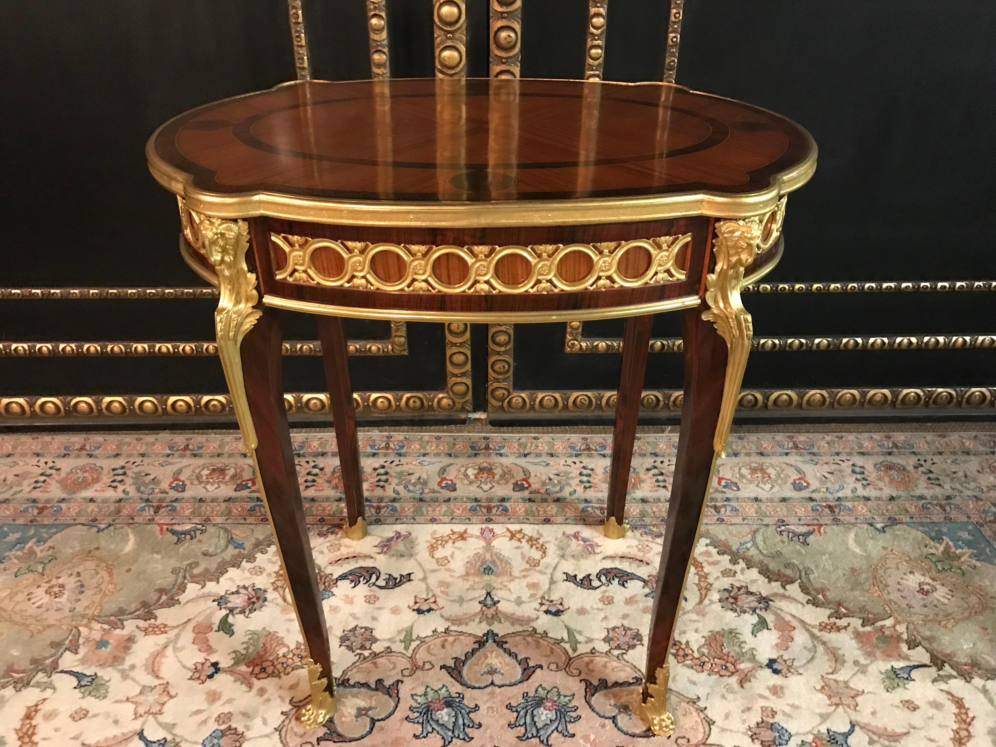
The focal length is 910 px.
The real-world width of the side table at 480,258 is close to 0.695 m.
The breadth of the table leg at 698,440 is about 0.049 m.
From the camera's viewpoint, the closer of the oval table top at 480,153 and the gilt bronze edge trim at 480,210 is the gilt bronze edge trim.
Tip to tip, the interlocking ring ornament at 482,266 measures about 0.403 m.
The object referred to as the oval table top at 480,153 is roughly 0.749 m long.
